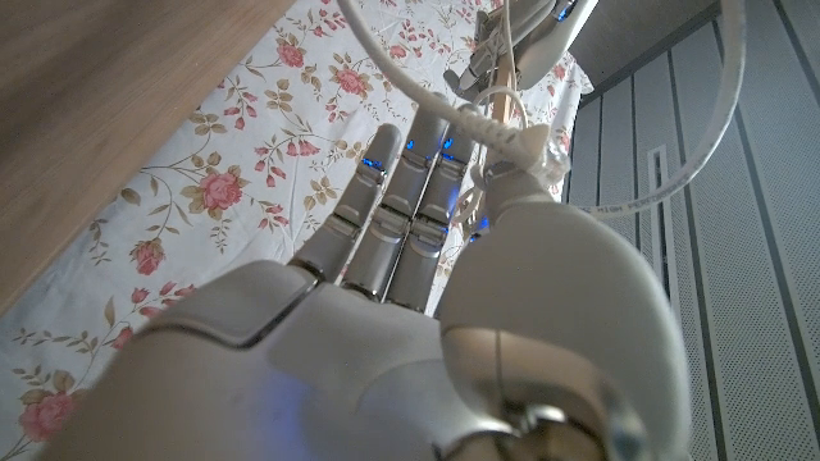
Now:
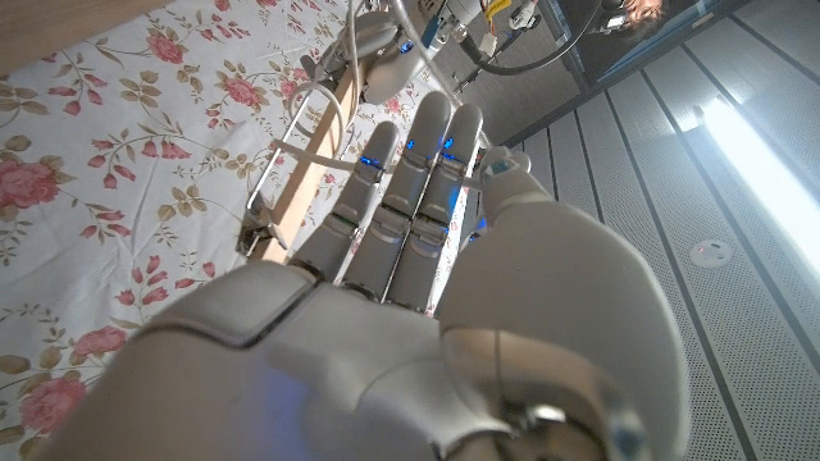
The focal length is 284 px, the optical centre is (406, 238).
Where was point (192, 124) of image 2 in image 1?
[318, 121]
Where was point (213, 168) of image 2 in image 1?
[337, 159]
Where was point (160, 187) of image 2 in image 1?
[303, 181]
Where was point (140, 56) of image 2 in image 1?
[274, 67]
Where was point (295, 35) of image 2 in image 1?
[388, 10]
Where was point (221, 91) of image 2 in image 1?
[334, 85]
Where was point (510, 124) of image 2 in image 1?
[617, 55]
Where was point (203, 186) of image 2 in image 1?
[331, 176]
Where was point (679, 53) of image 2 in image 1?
out of view
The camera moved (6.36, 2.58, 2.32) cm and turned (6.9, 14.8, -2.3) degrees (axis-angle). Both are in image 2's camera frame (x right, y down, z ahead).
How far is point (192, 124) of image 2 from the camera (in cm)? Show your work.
In image 1: (318, 121)
Lens distortion: small, but non-square pixels can throw off triangulation
Estimated depth: about 48.2 cm
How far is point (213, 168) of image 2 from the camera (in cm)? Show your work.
In image 1: (337, 159)
Lens distortion: small
With the camera's turn undone = (337, 159) rotated by (-6.9, -14.8, 2.3) degrees = (258, 185)
Disparity in x = 258 - 213 = 45 px
Pixels from centre = 258 - 406 = -148 px
Depth = (focal length * move right - pixels from centre * move ahead) / disparity = (284 * 6.36 - (-148) * 2.32) / 45 = (1806.24 - (-343.36)) / 45 = 2149.6 / 45 = 47.8 cm
